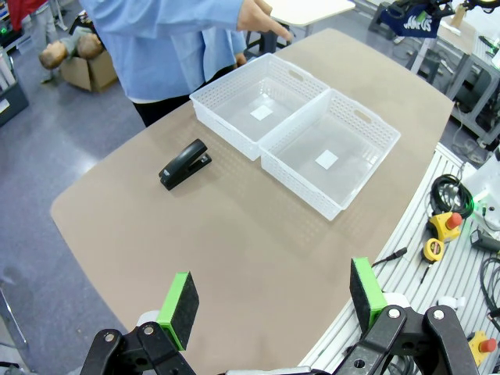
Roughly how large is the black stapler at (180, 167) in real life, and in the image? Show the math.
Real span ≈ 11.7 cm
Endpoints: (161, 182), (207, 148)
Span in the image = √((207 - 161)² + (182 - 148)²) = 57 px
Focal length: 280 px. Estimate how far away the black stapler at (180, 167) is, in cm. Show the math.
Depth = focal length · real span / span in the image = 280 · 11.7 / 57 = 57.5 cm
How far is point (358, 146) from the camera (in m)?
0.675
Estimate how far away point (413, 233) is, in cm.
71.6
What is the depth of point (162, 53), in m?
0.623
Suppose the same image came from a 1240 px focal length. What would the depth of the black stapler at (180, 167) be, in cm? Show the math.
Depth = focal length · real span / span in the image = 1240 · 11.7 / 57 = 254.5 cm
